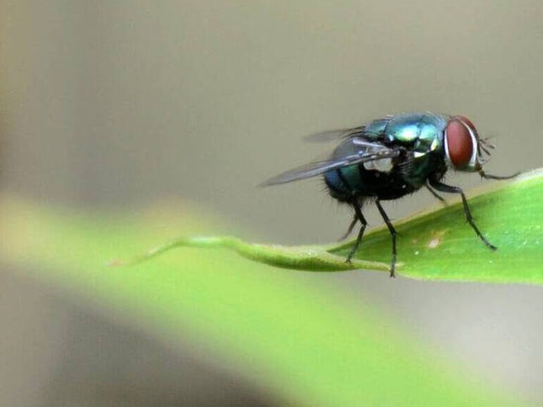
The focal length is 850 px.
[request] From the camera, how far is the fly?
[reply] approx. 4.3 centimetres
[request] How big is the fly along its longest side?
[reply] approx. 1.2 centimetres
